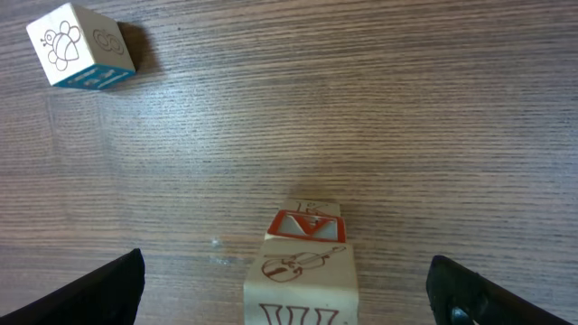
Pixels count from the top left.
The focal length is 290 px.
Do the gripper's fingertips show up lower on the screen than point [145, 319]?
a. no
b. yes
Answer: a
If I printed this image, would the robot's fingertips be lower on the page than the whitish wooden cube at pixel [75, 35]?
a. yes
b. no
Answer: a
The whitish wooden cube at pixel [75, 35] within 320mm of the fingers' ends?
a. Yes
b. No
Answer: a
